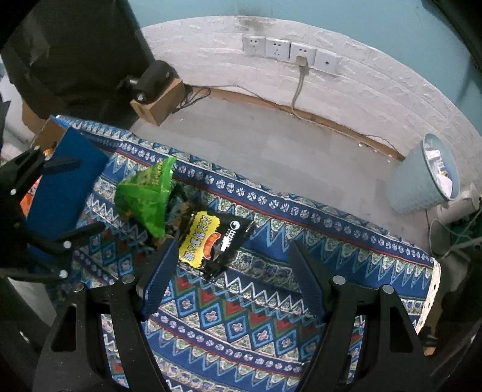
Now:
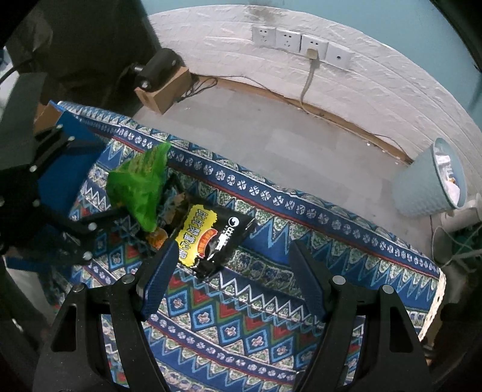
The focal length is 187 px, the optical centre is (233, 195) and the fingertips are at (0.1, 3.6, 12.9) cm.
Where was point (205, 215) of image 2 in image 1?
[209, 220]
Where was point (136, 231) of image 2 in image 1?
[144, 239]
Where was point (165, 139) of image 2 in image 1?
[167, 152]
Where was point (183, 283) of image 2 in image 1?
[191, 285]
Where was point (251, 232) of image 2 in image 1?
[250, 234]
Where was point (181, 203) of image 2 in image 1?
[186, 210]
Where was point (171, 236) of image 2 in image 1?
[179, 241]
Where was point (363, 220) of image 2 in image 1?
[353, 218]
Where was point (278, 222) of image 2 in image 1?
[275, 224]
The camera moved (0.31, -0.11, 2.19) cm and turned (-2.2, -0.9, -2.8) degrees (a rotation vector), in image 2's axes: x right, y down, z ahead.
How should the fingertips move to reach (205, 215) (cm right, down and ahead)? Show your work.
Same point in image 1: (209, 220)
Lens distortion: small
Corrected for the turn = (209, 220) rotated by (2.2, 0.9, 2.8) degrees = (211, 212)
Disparity in x = 211 - 205 = 6 px, too small to triangulate
Depth ~ 18.6 cm
Right of the camera = (x - centre x) * depth / focal length = (205 - 233) * 18.6 / 187 = -2.8 cm
Down from the camera = (y - centre y) * depth / focal length = (215 - 195) * 18.6 / 187 = 2.0 cm
Offset = (right, down, depth) - fingertips = (-2.8, 2.0, 18.6) - (0.1, 3.6, 12.9) = (-2.9, -1.6, 5.7) cm
Between the fingers? no
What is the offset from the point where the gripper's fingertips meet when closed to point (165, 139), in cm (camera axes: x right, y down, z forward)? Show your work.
Same point in image 1: (167, 152)
Lens distortion: small
Corrected for the turn = (167, 152) rotated by (2.2, 0.9, 2.8) degrees = (172, 141)
Disparity in x = 172 - 165 = 7 px, too small to triangulate
Depth ~ 23.3 cm
Right of the camera ~ -9.2 cm
Down from the camera ~ -7.5 cm
Offset = (right, down, depth) - fingertips = (-9.2, -7.5, 23.3) - (0.1, 3.6, 12.9) = (-9.3, -11.1, 10.4) cm
Between the fingers? no
